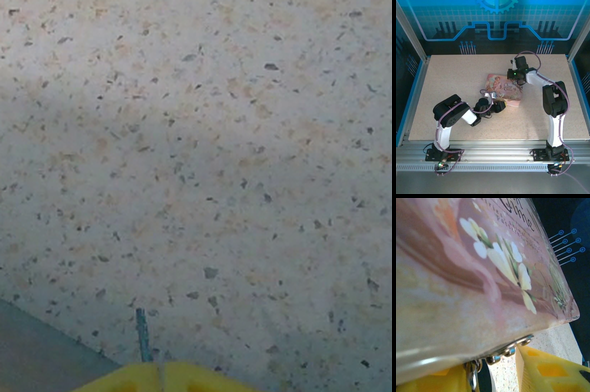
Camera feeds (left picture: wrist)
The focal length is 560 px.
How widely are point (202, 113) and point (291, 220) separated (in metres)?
0.047

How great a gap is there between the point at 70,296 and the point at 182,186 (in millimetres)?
54

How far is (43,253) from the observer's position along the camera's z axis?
19.6cm

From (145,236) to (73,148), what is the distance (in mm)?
44

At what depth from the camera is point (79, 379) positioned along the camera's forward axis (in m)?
0.150

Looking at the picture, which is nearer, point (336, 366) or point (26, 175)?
point (336, 366)

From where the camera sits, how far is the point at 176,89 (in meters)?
0.194

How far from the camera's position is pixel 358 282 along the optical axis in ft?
0.542

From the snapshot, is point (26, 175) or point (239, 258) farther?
point (26, 175)

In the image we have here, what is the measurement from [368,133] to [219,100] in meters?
0.049

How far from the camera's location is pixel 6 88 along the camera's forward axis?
0.706 ft

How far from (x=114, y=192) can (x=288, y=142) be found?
61 mm

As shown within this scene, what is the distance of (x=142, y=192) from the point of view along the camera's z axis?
190mm

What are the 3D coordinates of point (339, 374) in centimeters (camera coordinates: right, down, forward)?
(4.0, 5.0, 16.2)

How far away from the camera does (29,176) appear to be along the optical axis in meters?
0.204

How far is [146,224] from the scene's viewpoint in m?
0.187

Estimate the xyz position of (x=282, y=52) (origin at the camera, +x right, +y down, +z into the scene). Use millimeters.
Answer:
(28, -47, 185)

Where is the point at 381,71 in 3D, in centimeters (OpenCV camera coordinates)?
(5.6, -3.8, 17.5)

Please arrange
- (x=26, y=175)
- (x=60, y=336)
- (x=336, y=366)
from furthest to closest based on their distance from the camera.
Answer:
(x=26, y=175)
(x=60, y=336)
(x=336, y=366)

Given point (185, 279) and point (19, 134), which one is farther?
point (19, 134)

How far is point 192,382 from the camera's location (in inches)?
3.30

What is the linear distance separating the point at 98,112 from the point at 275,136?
6.5cm

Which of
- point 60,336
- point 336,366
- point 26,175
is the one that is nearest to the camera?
point 336,366
